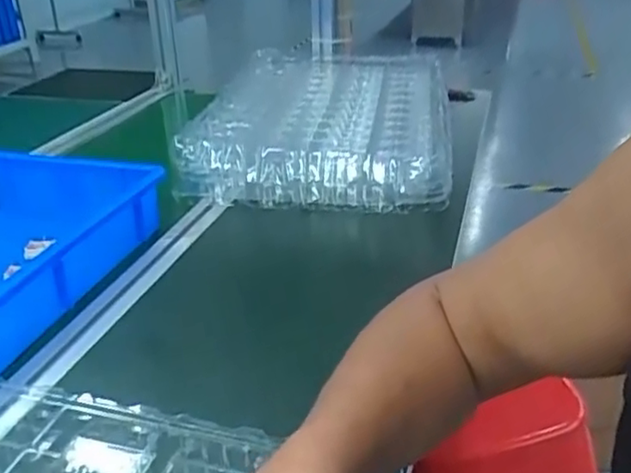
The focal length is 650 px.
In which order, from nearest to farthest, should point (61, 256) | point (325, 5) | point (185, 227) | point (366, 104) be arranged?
point (61, 256) < point (185, 227) < point (366, 104) < point (325, 5)

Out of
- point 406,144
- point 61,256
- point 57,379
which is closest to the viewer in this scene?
point 57,379

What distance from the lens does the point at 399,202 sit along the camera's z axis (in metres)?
0.807

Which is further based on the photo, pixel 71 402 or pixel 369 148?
pixel 369 148

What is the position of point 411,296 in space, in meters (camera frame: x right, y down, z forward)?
(0.061, 0.038, 0.419)

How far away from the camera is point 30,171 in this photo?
84.8 cm

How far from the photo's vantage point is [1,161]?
0.835 meters

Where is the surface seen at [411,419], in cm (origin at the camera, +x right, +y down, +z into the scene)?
(5.1, 9.7, 34.5)

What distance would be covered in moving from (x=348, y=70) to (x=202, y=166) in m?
0.470

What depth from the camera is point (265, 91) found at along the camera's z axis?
1.075m

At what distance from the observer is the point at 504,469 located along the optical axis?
33.40 inches

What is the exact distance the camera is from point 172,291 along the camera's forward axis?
0.712m

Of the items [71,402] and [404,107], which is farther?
[404,107]

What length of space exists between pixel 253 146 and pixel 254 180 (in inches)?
1.67

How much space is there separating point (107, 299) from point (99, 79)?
93.0cm

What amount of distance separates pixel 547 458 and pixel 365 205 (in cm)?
41.1

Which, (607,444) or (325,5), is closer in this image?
(607,444)

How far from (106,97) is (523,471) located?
3.335 feet

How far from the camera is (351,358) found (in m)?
0.370

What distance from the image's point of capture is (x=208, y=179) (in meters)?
0.837

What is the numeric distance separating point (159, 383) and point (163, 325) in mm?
62

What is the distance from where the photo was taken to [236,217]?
2.733 feet

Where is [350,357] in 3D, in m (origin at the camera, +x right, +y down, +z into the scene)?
(0.020, 0.069, 0.373)
